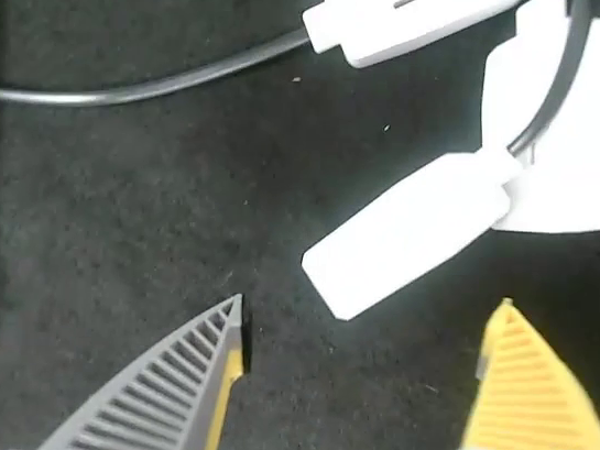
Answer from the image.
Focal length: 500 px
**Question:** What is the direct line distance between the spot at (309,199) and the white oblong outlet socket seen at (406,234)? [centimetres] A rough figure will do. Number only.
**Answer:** 4

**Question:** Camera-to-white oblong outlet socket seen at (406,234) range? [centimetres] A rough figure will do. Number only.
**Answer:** 12

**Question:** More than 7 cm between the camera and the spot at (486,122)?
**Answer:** yep

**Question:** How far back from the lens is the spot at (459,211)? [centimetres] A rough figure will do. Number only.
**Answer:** 12

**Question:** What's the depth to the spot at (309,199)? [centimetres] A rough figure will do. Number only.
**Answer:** 16

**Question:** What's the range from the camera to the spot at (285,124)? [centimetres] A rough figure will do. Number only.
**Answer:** 15

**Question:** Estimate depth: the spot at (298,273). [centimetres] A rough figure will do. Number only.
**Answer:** 16

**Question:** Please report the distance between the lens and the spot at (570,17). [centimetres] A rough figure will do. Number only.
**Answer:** 13

